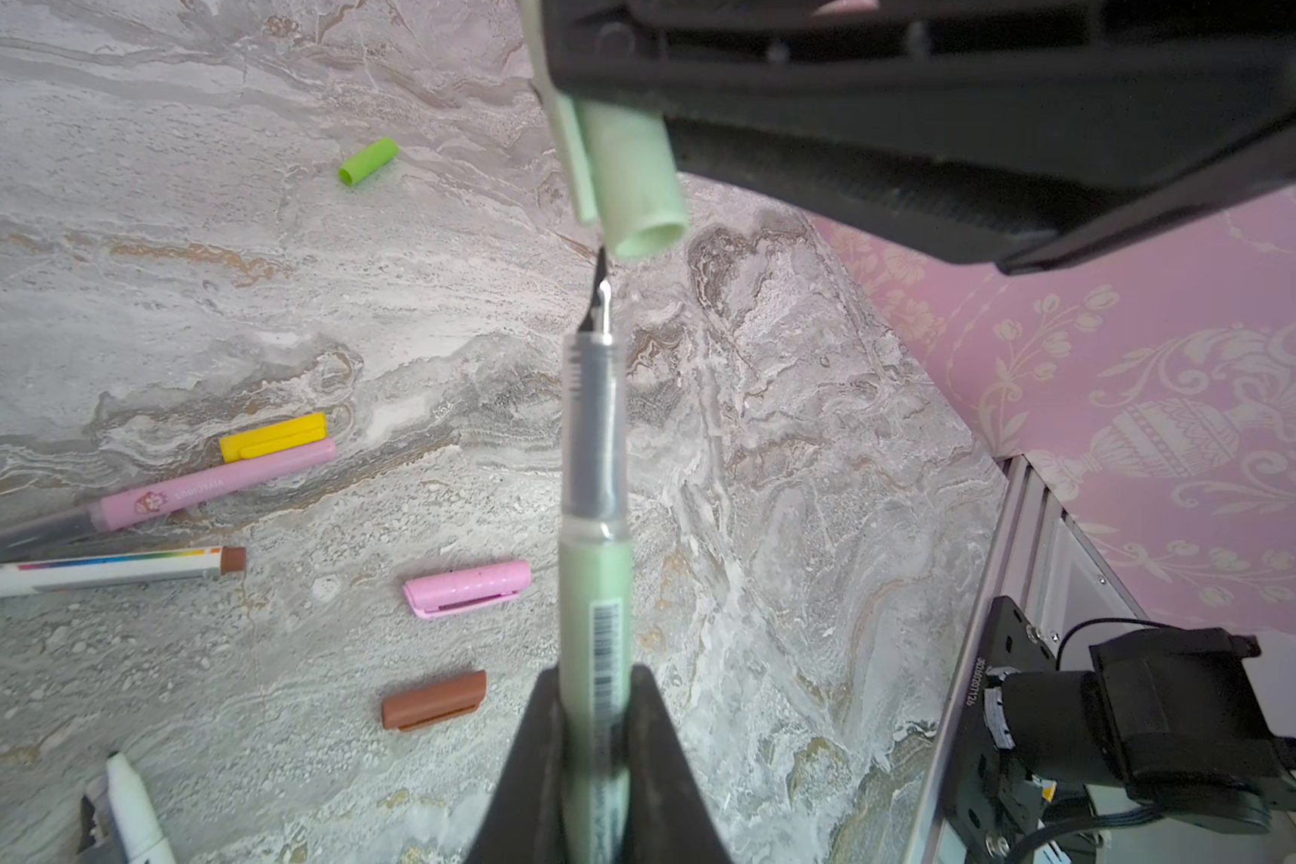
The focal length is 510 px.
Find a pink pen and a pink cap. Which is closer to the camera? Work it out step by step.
Pink pen: at (117, 512), depth ≈ 18.9 cm
Pink cap: at (460, 591), depth ≈ 23.4 cm
Compare the depths: 18.9 < 23.4
Answer: pink pen
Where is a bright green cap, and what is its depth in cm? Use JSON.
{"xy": [364, 161], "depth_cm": 30.7}
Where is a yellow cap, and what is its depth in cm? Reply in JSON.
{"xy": [258, 442], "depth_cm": 22.0}
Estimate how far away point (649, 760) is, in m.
0.070
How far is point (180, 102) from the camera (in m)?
0.278
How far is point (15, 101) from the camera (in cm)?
23.8
